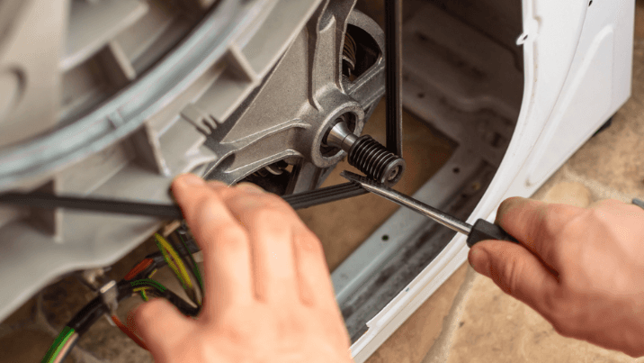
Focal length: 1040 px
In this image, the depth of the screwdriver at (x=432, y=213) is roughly 619mm.
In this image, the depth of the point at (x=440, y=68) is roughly 800mm.
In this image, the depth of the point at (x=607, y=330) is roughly 572mm.
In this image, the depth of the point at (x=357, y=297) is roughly 742mm.
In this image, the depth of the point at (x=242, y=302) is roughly 512mm.
